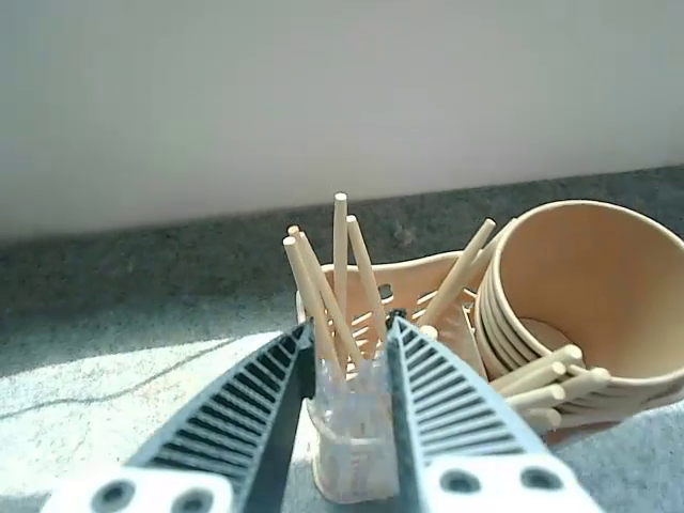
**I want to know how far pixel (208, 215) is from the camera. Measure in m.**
About 0.405 meters from the camera.

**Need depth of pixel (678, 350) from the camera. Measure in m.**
About 0.170 meters.

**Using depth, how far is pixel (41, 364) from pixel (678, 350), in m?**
Approximately 0.364 meters.

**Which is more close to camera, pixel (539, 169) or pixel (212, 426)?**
Pixel (212, 426) sits closer.

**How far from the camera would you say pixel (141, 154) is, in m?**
It's about 0.338 meters away.

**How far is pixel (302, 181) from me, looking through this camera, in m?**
0.390 meters, roughly.

